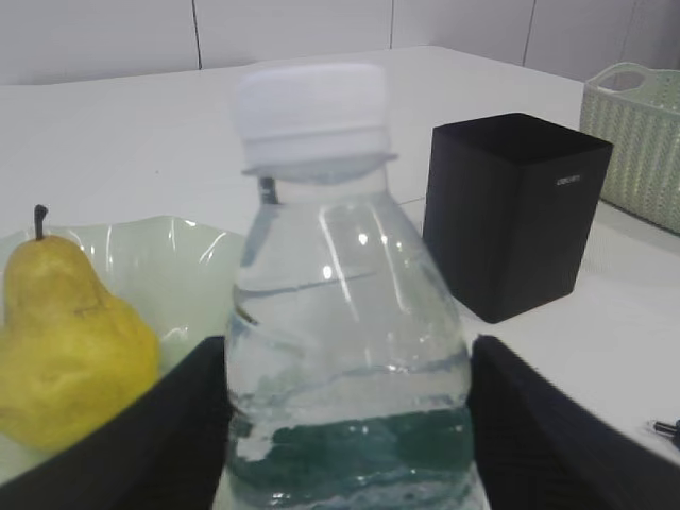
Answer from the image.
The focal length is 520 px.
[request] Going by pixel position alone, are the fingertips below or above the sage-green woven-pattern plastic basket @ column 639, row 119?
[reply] Below
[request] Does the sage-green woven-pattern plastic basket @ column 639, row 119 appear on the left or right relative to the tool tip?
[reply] Right
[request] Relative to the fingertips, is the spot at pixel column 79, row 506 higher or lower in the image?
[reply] Lower
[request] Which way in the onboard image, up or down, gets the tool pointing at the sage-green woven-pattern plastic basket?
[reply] Up
